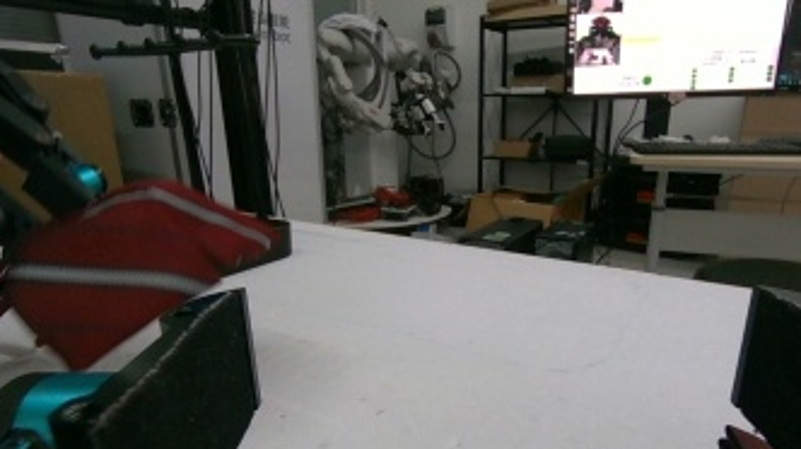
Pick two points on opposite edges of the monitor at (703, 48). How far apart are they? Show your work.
True size ≈ 58.8 cm
Opposite edges: (568, 48), (780, 48)
Size in the image = 780 - 568 = 212 px
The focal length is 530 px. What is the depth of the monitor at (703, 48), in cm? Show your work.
Depth = focal length · true size / size in the image = 530 · 58.8 / 212 = 147.0 cm
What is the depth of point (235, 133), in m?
1.474
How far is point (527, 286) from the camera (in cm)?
40.8
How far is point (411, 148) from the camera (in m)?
3.575
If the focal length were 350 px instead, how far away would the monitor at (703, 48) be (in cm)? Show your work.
Depth = focal length · true size / size in the image = 350 · 58.8 / 212 = 97.1 cm
